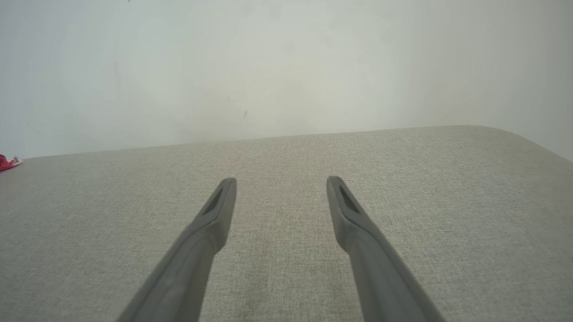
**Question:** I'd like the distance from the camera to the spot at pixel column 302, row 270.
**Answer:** 15.4cm

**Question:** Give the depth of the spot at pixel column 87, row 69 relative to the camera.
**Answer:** 51.9cm

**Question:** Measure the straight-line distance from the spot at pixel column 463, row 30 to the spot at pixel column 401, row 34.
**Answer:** 12.5cm

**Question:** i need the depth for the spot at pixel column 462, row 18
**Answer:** 43.8cm

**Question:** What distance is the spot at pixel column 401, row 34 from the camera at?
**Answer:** 45.9cm

